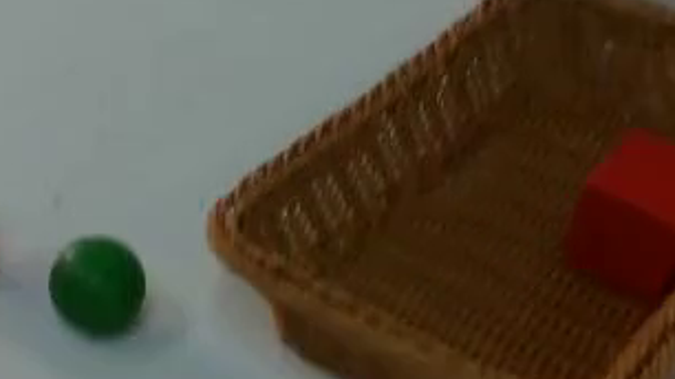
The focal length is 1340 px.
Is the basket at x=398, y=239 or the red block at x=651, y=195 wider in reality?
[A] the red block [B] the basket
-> [B]
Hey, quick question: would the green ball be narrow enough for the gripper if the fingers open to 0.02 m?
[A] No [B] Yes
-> [A]
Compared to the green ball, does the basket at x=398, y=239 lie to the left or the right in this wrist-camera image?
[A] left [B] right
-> [B]
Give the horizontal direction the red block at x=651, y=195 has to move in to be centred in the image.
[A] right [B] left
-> [B]
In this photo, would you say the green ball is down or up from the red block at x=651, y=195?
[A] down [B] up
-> [A]
